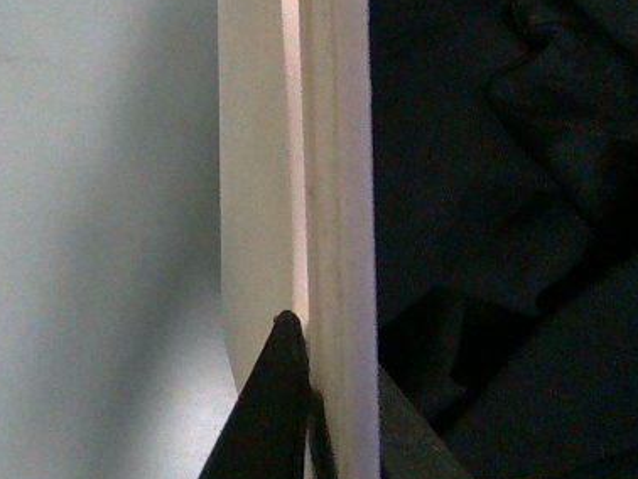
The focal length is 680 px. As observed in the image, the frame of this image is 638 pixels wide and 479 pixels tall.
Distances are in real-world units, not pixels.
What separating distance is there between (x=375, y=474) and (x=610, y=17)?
0.249 m

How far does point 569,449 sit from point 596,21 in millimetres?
159

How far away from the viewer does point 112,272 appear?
1.321 feet

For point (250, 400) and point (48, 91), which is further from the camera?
point (48, 91)

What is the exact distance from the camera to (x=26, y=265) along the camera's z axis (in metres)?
0.394

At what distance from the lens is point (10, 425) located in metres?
0.381

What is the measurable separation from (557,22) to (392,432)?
0.781 ft

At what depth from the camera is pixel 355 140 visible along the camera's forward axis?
0.065 meters

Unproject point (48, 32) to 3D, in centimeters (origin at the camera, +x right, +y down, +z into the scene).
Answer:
(-17.6, -13.5, 41.5)

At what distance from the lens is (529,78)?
26.7 centimetres

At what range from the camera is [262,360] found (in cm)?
8.5

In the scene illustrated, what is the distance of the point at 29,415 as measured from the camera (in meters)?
0.384

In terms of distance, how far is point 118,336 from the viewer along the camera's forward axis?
0.399m

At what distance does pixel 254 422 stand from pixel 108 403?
35.0 cm

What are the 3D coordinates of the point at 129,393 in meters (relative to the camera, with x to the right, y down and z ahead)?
(-0.114, 0.092, 0.396)

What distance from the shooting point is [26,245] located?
0.395 meters

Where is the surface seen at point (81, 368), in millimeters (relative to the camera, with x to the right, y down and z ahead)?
(-142, 77, 393)

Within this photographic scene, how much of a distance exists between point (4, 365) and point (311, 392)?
14.11 inches

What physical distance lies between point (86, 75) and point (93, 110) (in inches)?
0.96
